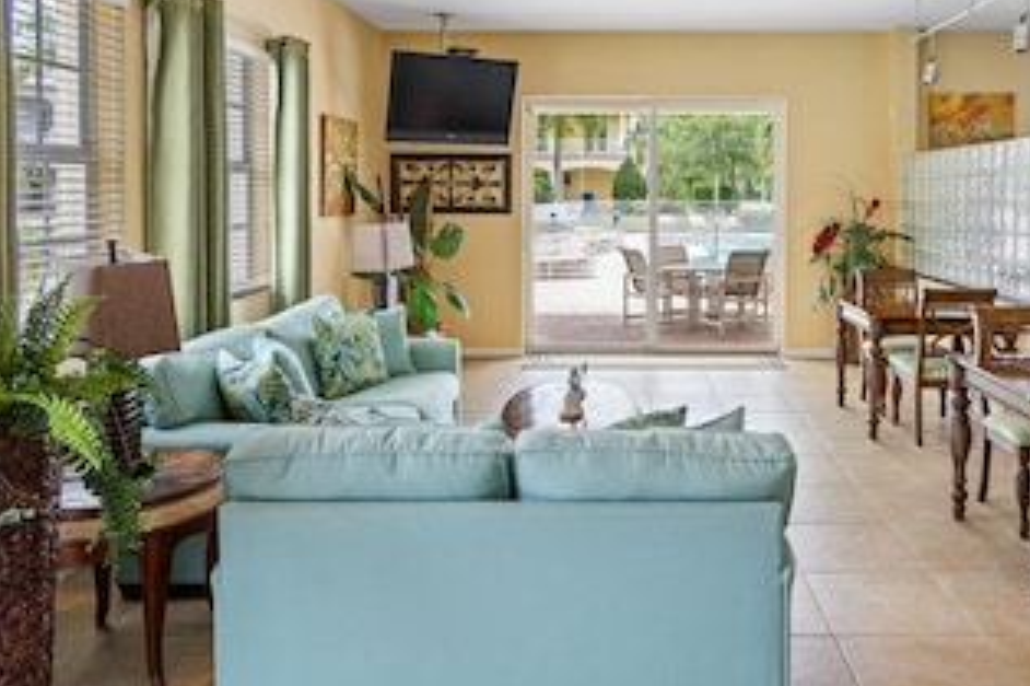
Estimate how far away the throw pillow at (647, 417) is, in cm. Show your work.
Edges: (606, 427), (686, 421)
Real span ≈ 23.0 cm
Apparent span = √((686 − 606)² + (427 − 421)²) = 80 px
Focal length ≈ 940 px
Distance = focal length × real span ÷ apparent span = 940 × 23.0 ÷ 80 = 270.2 cm
